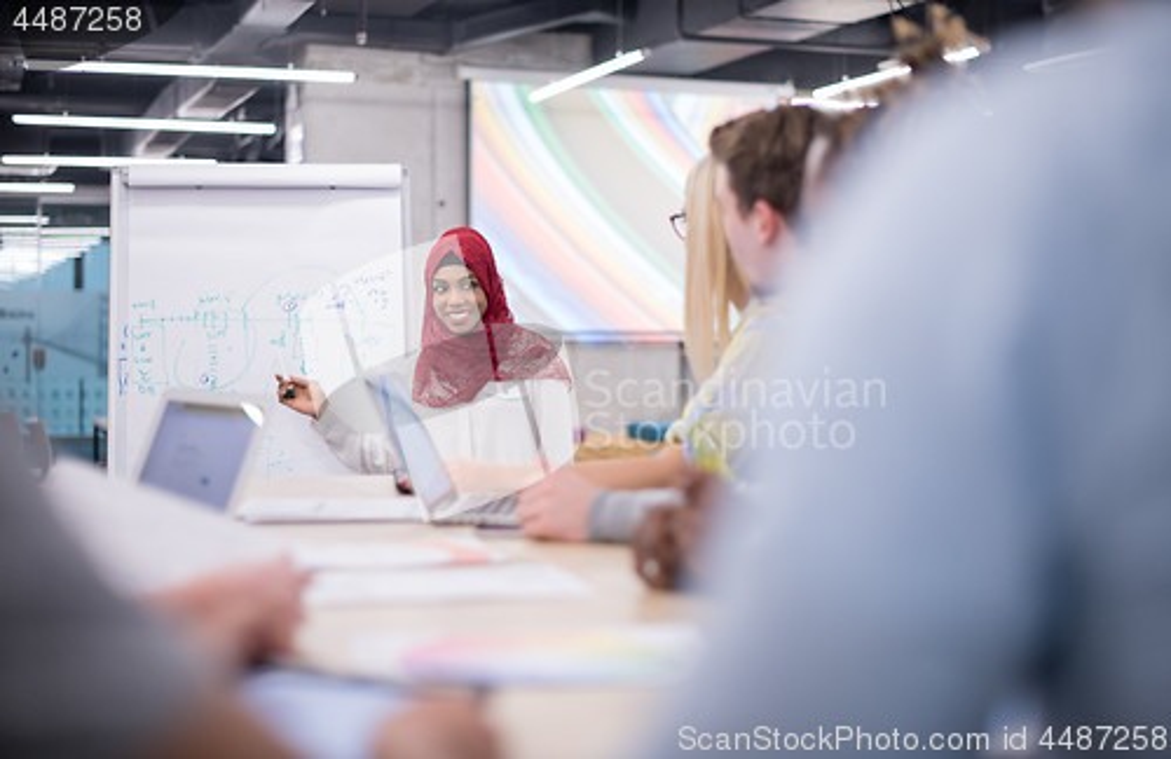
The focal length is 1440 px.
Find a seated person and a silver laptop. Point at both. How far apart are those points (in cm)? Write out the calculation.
Seated person: at (720, 397), depth ≈ 199.9 cm
Silver laptop: at (434, 467), depth ≈ 231.4 cm
Difference in the image plane ≈ 44.4 cm
Depth difference = 231.4 − 199.9 = 31.5 cm
Total distance = √(difference in the image plane² + depth difference²) = √(44.4² + 31.5²) = 54.4 cm
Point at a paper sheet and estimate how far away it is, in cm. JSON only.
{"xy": [532, 657], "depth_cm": 156.5}
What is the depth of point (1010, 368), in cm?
154.9
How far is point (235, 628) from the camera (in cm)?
161.0
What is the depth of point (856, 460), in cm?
153.7
